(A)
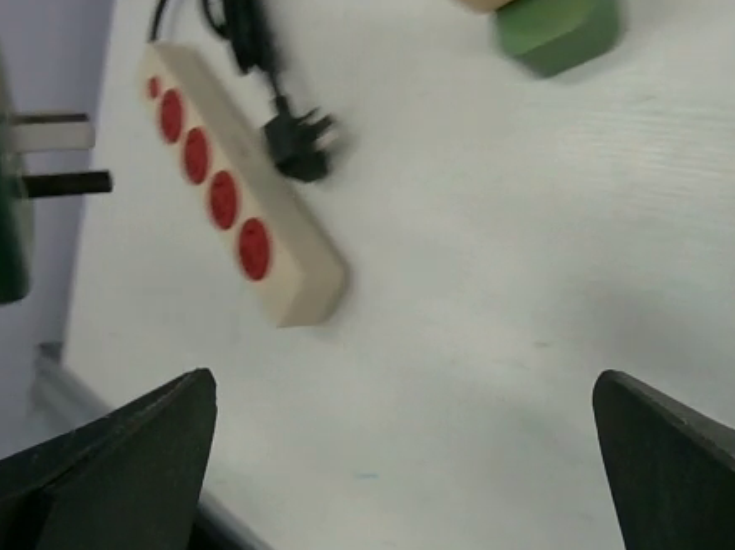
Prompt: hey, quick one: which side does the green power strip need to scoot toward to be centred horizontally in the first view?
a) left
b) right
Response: a

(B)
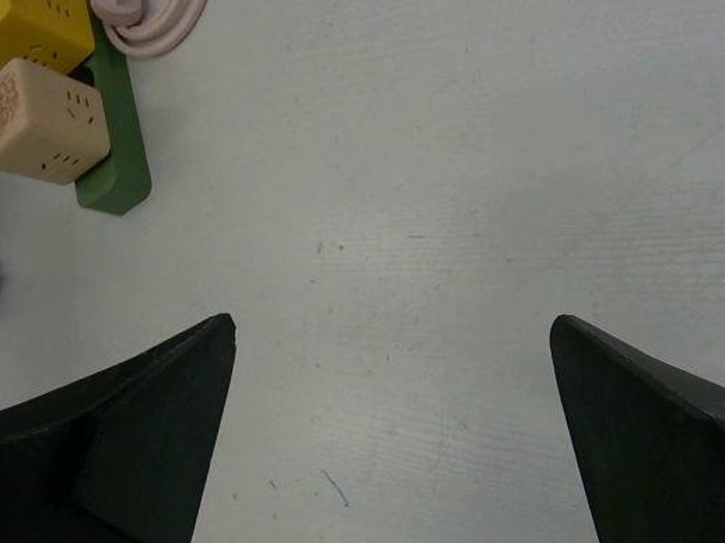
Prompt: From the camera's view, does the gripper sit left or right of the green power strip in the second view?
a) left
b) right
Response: b

